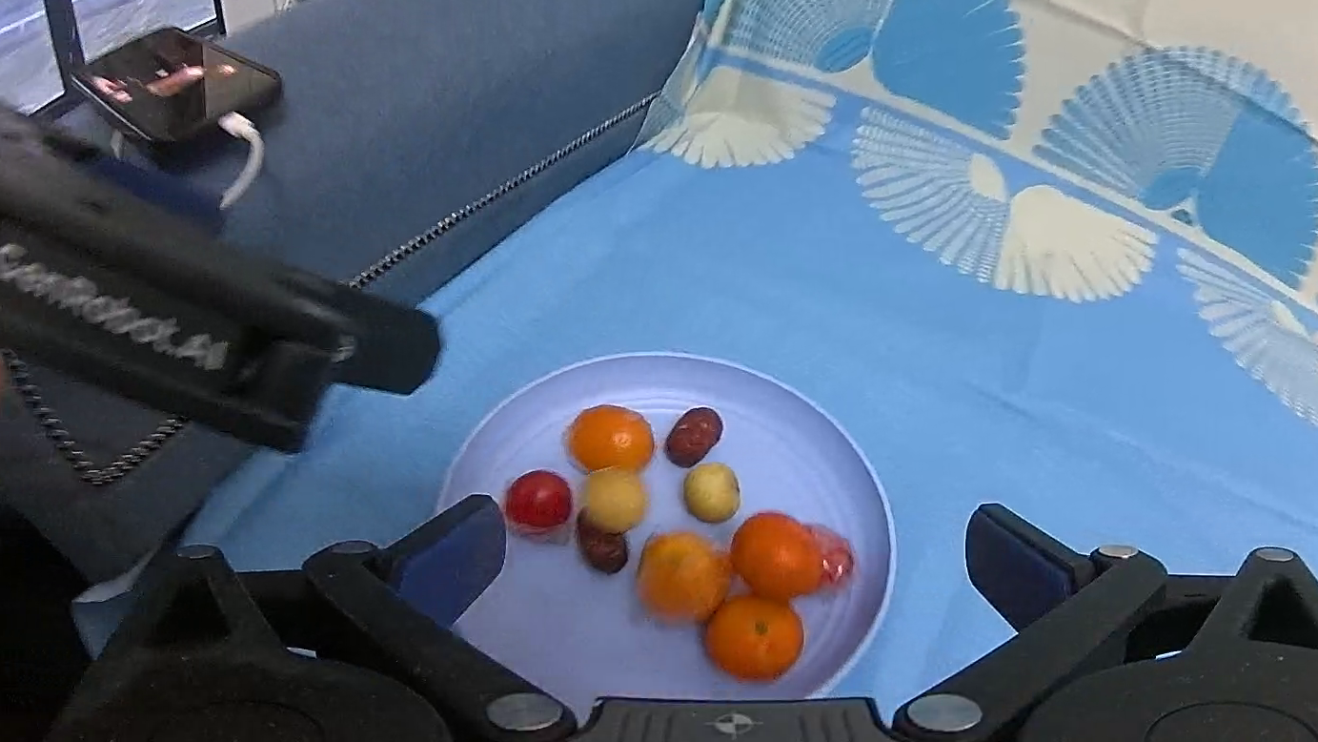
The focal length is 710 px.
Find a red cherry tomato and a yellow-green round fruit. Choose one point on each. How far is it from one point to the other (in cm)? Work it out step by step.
Red cherry tomato: pixel (538, 501), depth ≈ 28.8 cm
Yellow-green round fruit: pixel (713, 497), depth ≈ 31.0 cm
Difference across the image ≈ 7.3 cm
Depth difference = 31.0 - 28.8 = 2.2 cm
Straight-line distance = sqrt(difference across the image^2 + depth difference^2) = sqrt(7.3^2 + 2.2^2) = 7.6 cm
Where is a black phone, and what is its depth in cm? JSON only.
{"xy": [162, 88], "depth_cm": 25.3}
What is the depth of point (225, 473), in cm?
27.8
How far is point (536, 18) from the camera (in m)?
0.441
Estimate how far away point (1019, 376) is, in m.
0.414
